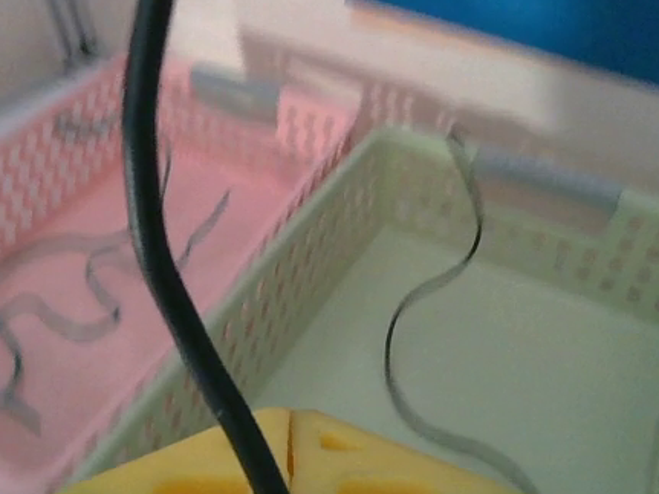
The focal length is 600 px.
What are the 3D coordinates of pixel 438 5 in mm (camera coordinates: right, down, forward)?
(67, -150, 372)

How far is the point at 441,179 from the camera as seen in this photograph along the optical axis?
1.233ft

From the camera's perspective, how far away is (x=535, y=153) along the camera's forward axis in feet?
1.28

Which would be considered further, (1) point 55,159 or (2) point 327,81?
(2) point 327,81

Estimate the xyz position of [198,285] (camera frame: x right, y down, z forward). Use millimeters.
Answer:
(-88, 25, 397)

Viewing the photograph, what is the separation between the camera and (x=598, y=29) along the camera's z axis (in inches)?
12.61

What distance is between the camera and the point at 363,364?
35.3cm

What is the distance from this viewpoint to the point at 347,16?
1.385 ft

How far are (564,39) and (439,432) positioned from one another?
8.80 inches

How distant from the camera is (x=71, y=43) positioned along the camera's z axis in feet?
2.21

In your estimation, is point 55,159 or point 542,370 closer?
point 542,370

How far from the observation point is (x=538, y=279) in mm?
386

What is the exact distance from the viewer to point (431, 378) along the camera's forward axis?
0.35 m

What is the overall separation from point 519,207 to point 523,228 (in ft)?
0.05

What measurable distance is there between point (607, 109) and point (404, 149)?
0.12 meters

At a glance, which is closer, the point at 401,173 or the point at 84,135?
the point at 401,173

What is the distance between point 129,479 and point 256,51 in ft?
1.58

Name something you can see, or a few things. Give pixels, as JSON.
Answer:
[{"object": "black cable", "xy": [165, 162]}]
